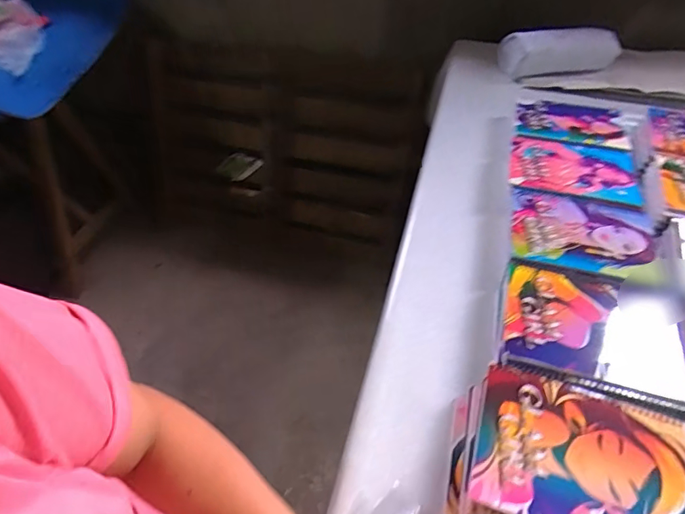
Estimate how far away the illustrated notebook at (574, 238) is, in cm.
63.4
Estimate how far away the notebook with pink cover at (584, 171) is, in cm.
73.8
